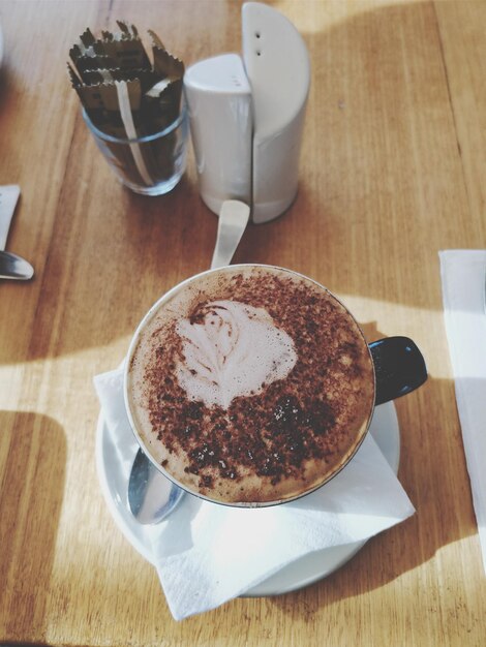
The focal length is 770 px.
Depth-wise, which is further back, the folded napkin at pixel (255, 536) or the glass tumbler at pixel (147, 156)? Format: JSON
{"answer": "glass tumbler"}
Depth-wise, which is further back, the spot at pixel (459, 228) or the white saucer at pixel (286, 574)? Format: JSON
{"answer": "spot at pixel (459, 228)"}
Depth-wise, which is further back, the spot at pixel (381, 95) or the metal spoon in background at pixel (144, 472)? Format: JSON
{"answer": "spot at pixel (381, 95)"}
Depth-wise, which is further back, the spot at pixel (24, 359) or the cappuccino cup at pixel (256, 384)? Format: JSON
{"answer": "spot at pixel (24, 359)"}
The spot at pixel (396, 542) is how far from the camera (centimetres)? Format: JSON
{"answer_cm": 38.7}
